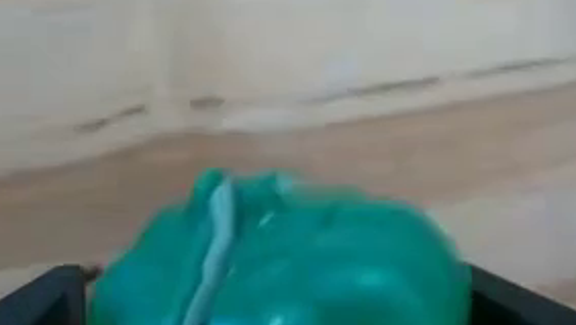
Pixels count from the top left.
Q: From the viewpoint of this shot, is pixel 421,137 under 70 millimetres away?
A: no
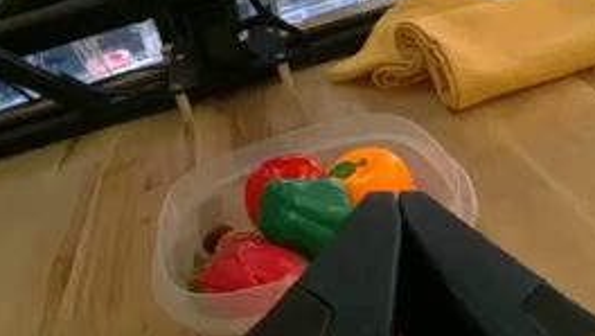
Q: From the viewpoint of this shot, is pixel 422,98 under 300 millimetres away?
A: no
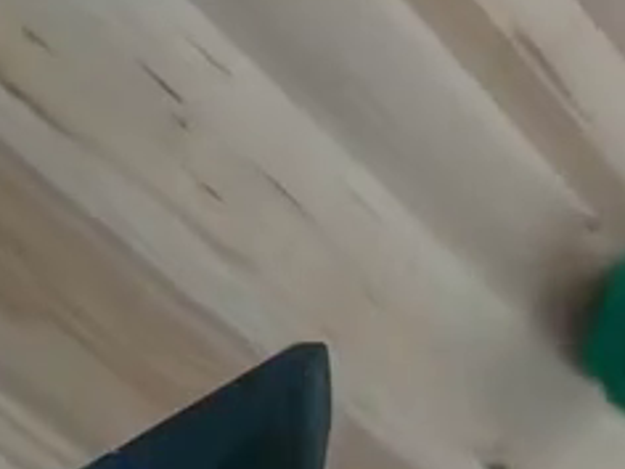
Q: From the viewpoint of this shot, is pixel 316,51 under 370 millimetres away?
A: yes
